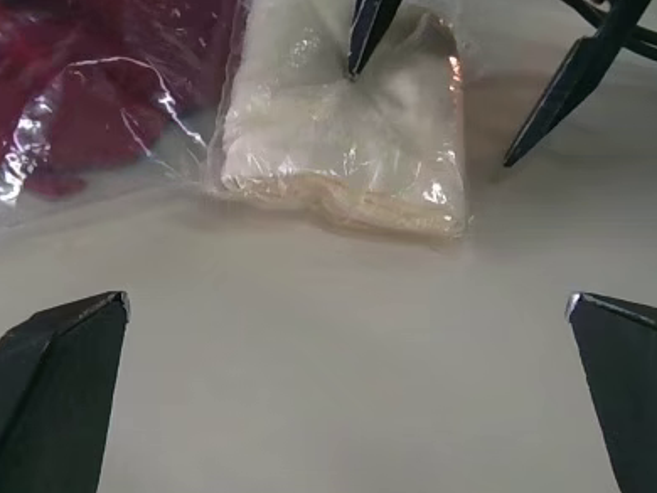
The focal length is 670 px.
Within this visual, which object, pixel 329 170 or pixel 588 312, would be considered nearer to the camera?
pixel 588 312

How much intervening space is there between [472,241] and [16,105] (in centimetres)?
17.3

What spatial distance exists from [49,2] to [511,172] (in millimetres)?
184

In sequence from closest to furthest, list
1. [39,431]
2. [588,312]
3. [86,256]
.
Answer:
[39,431]
[588,312]
[86,256]

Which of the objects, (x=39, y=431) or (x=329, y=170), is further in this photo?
(x=329, y=170)

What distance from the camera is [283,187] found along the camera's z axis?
246mm

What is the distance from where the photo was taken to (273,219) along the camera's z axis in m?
0.25

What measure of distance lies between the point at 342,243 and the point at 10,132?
0.13m

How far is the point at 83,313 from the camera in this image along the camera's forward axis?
3.31 inches

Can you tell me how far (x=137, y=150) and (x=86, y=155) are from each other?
19mm

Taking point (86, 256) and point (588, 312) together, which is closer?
point (588, 312)

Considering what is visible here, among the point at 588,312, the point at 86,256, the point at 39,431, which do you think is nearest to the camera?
the point at 39,431

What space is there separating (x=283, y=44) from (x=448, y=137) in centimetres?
7.6

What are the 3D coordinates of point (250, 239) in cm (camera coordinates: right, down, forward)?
(-2.8, -0.2, 24.1)

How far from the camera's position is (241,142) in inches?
9.83

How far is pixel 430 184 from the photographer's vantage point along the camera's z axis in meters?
0.25

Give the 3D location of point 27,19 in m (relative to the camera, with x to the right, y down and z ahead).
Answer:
(-0.109, -0.083, 0.240)

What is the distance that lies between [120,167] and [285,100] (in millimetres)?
69

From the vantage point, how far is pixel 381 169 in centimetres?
25.2

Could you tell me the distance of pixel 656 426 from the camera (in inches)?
3.19

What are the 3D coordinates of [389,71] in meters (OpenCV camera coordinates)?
(0.024, -0.070, 0.272)

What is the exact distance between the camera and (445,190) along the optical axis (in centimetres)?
24.9

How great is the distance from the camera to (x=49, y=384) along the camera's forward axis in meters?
0.07
